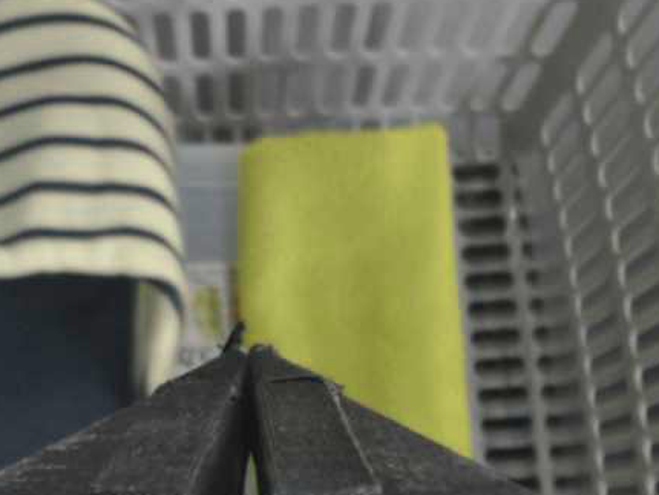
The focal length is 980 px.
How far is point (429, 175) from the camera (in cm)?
35.6
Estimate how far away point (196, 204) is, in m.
0.390
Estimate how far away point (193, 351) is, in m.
0.367
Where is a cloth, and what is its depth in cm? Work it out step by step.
Position in the image: (348, 273)
Edge pixels: (236, 306), (460, 287)
Apparent size = sqrt((460 - 236)^2 + (306 - 287)^2) = 225 px
True size ≈ 8.2 cm
Depth = focal length * true size / apparent size = 980 * 8.2 / 225 = 35.7 cm
